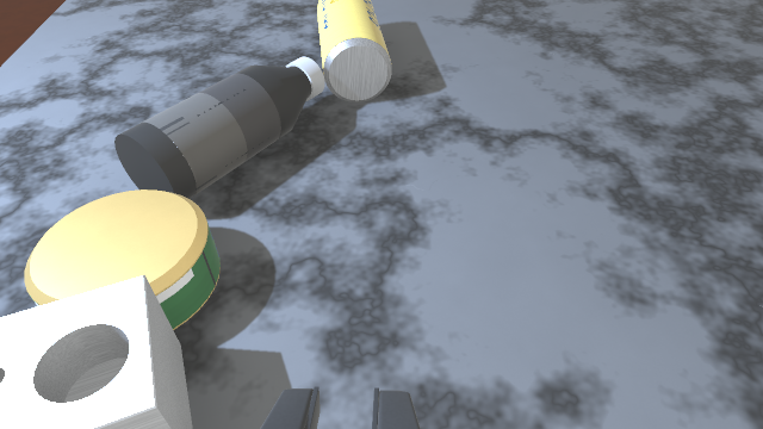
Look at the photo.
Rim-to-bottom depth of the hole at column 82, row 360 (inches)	0.9 inches
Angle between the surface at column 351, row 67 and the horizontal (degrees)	90 deg
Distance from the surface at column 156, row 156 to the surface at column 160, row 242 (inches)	2.4 inches
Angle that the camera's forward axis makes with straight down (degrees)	48 deg
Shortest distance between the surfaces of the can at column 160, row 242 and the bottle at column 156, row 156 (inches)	0.3 inches
